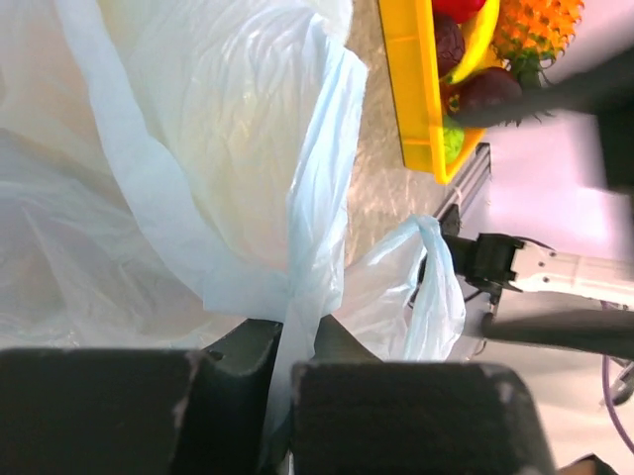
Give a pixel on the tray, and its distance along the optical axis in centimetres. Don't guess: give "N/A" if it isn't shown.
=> column 405, row 79, 45.5 cm
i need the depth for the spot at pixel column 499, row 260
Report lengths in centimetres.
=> 56.0 cm.
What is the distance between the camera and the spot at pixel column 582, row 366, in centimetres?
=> 106.3 cm.
